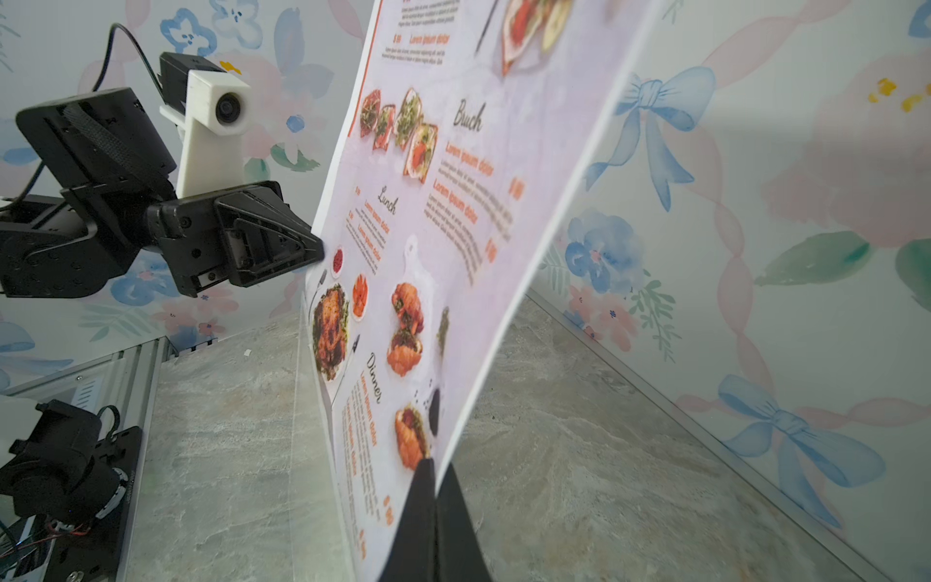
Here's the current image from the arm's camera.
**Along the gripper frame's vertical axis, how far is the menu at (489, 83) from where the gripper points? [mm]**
Up 96 millimeters.

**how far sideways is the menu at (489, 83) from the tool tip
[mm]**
Right 12 millimeters.

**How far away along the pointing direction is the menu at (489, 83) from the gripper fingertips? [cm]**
4.9 centimeters.

